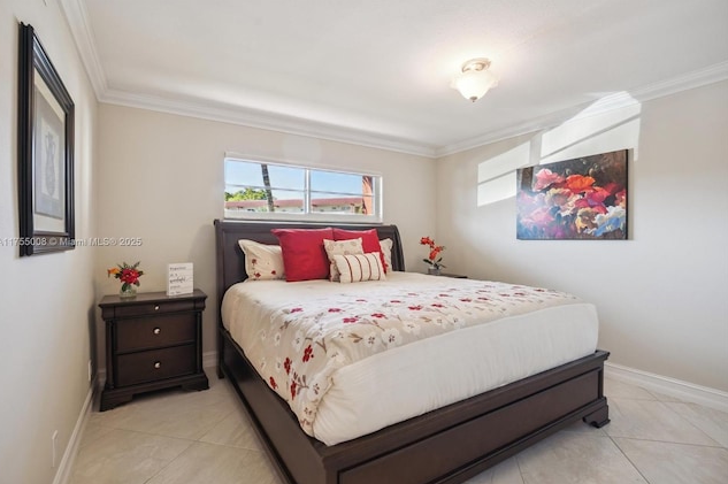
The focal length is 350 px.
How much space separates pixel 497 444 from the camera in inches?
67.1

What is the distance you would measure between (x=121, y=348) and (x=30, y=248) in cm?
152

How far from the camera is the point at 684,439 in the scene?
2054 millimetres

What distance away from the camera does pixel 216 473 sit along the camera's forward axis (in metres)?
1.74

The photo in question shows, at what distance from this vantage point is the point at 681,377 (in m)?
2.62

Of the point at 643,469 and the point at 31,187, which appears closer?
the point at 31,187

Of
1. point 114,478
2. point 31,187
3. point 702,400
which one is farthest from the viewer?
point 702,400

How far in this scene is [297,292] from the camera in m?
2.35

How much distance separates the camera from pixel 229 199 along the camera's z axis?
3385mm

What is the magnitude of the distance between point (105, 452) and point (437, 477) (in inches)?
68.6

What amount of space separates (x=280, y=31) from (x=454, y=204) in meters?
2.98

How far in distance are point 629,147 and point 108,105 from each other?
4.21 metres

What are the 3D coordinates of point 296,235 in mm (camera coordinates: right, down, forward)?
(-584, -59, 3044)

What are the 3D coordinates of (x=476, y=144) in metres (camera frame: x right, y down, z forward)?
(1.32, -1.14, 4.14)

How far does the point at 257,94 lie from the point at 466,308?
93.2 inches

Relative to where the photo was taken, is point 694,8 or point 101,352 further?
point 101,352

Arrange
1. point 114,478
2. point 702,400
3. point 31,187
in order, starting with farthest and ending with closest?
point 702,400, point 114,478, point 31,187

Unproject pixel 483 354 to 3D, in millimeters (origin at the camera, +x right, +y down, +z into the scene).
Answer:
(554, 522, 1637)

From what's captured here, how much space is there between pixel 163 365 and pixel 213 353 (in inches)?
26.3

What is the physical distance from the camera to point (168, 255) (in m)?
3.02

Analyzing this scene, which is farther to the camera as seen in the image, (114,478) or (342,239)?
(342,239)

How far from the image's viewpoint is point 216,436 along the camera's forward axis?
2055 millimetres

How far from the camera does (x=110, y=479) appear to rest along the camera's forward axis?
5.49 ft
